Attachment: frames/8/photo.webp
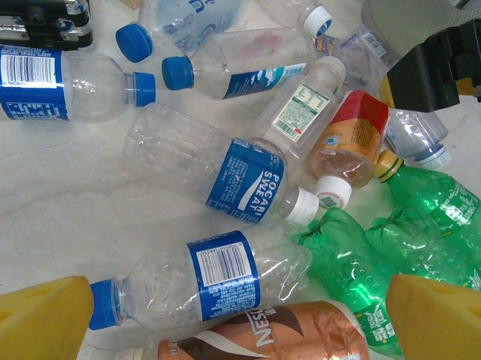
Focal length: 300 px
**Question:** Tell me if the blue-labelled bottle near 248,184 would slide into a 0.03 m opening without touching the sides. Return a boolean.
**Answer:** False

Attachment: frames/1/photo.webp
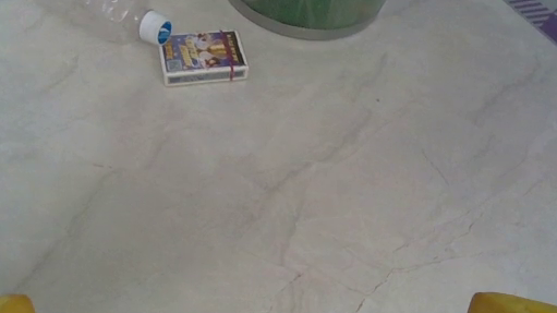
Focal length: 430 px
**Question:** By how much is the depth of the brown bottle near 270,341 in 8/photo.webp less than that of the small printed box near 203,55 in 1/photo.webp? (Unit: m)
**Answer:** 0.261 m

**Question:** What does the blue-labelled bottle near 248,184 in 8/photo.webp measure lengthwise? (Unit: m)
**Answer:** 0.160 m

